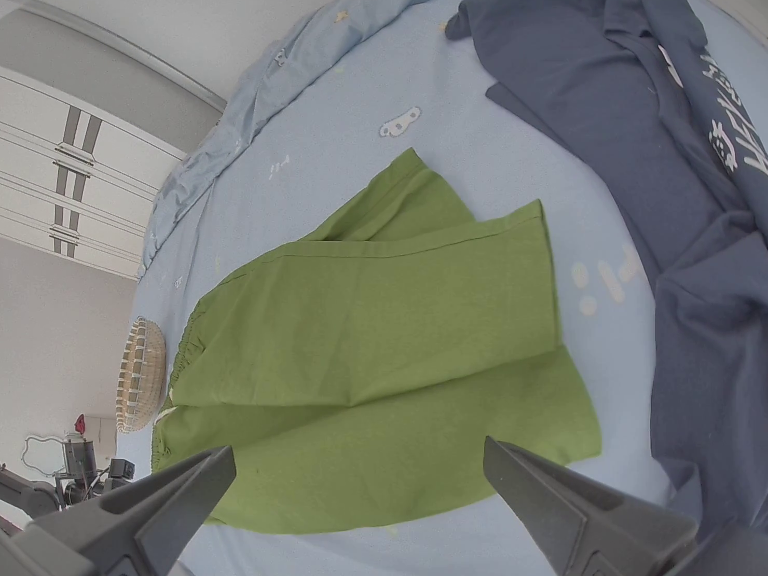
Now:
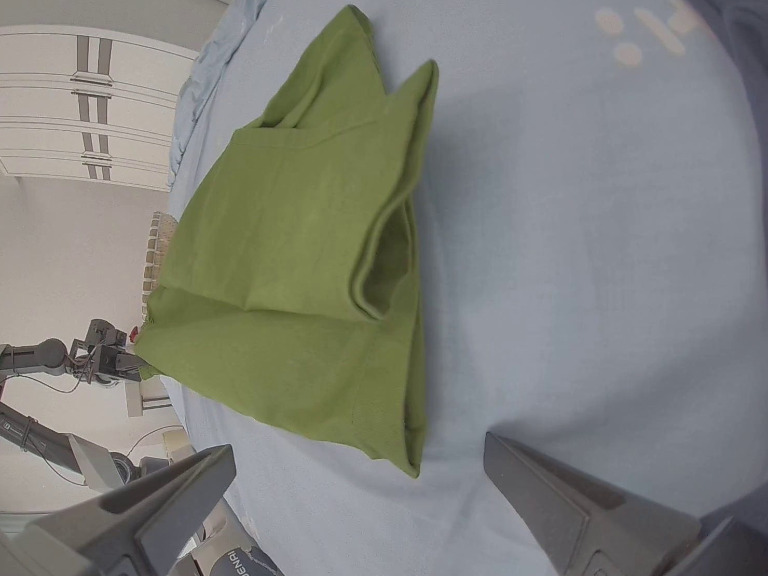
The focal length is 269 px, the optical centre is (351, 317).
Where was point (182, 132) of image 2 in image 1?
[161, 230]
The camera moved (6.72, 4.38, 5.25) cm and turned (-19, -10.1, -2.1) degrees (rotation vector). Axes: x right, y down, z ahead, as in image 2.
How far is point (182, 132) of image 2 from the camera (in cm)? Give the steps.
Match in image 1: (161, 230)
Lens distortion: too large to triangulate
Depth ≈ 75.2 cm
